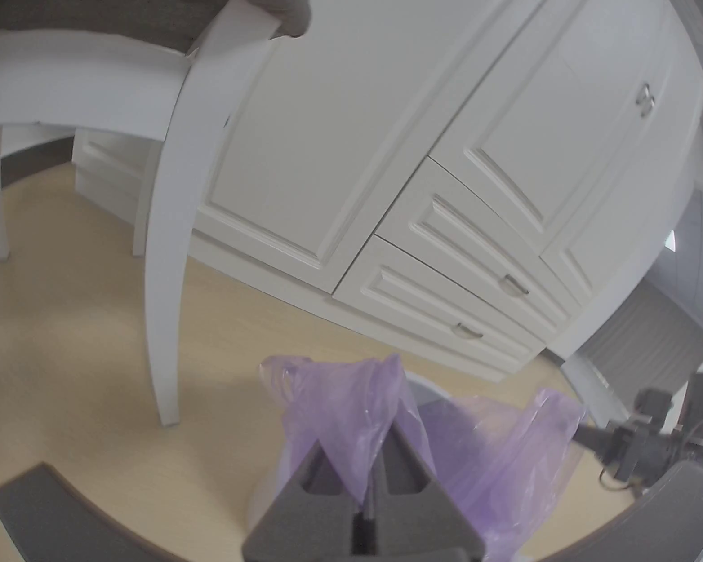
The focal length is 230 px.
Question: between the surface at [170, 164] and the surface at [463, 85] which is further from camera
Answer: the surface at [463, 85]

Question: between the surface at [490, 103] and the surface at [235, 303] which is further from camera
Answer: the surface at [235, 303]

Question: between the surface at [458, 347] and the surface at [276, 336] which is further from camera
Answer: the surface at [458, 347]

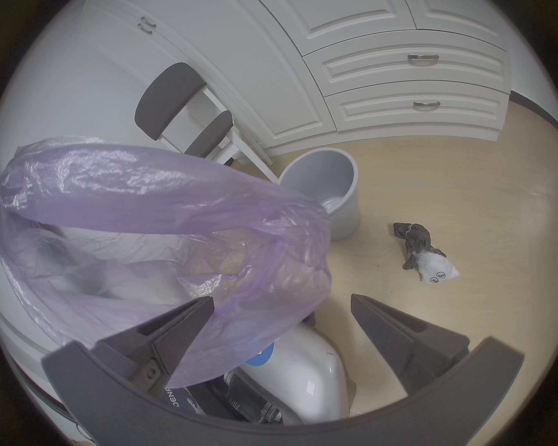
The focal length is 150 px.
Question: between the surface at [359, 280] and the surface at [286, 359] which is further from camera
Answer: the surface at [359, 280]

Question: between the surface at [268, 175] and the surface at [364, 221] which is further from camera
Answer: the surface at [268, 175]

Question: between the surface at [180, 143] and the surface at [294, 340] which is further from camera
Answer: the surface at [180, 143]

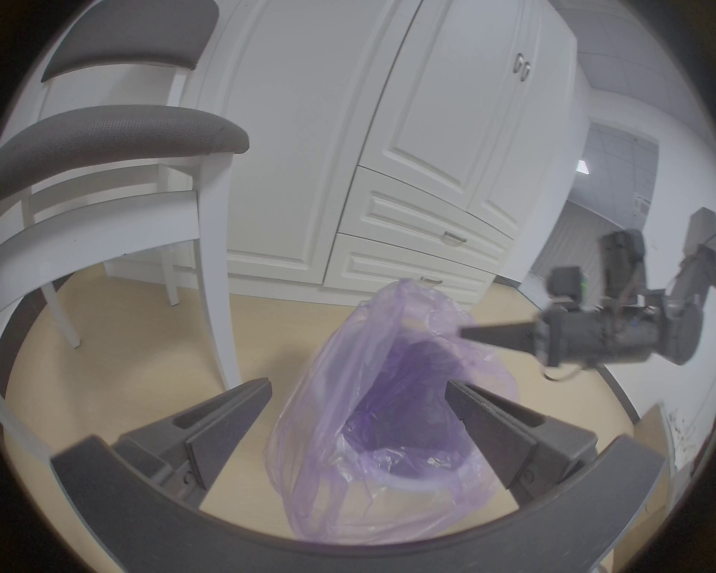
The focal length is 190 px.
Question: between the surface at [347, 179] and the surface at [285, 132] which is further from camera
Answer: the surface at [347, 179]

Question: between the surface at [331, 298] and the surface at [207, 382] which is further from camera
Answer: the surface at [331, 298]

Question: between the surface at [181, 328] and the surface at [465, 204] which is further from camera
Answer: the surface at [465, 204]

